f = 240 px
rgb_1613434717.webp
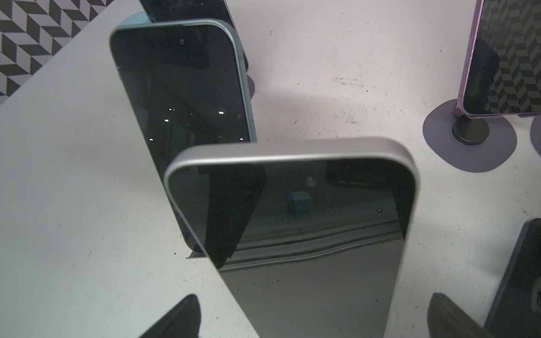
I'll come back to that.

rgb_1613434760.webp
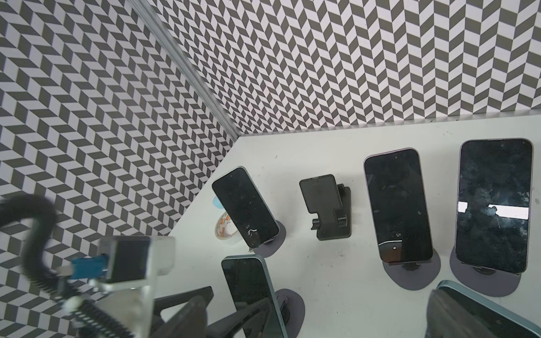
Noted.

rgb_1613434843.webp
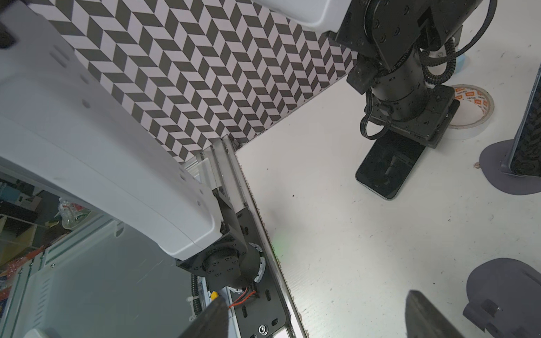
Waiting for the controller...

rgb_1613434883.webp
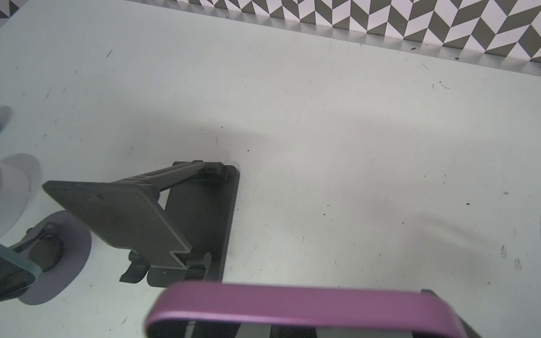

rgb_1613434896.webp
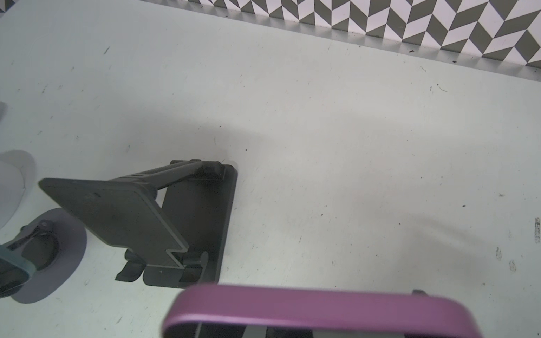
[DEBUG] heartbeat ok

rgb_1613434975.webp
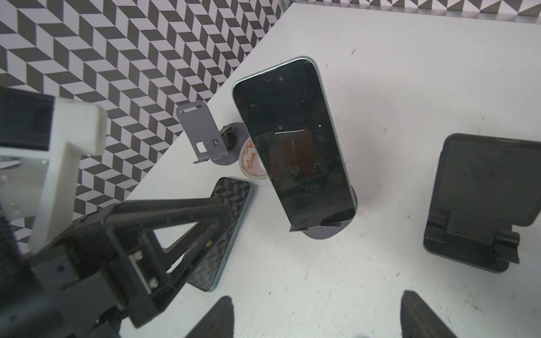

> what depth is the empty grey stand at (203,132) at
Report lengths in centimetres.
around 37.5 cm
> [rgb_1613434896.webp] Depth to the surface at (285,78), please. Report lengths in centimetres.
around 29.7 cm
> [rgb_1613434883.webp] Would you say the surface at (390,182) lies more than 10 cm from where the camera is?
yes
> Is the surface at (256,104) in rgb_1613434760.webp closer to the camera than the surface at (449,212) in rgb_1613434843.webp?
no
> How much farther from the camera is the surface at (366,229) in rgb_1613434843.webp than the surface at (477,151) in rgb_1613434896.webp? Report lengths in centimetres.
11.7 cm
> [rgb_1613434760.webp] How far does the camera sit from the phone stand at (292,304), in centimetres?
around 40.1 cm
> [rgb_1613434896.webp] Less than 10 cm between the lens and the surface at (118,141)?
no
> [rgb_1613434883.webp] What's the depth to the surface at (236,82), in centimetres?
around 31.2 cm
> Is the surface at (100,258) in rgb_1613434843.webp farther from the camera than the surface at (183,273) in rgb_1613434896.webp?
yes
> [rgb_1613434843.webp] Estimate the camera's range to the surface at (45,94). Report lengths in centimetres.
around 15.5 cm
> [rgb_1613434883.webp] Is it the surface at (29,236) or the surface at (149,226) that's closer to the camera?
the surface at (149,226)
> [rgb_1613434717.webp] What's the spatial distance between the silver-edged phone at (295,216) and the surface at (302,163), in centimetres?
around 2.0 cm
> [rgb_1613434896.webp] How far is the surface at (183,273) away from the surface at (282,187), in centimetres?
around 11.4 cm
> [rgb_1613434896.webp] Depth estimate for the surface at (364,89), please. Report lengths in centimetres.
around 26.2 cm
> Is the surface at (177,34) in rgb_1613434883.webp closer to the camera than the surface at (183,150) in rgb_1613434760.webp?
yes
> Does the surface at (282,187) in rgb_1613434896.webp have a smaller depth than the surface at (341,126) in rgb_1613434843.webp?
yes
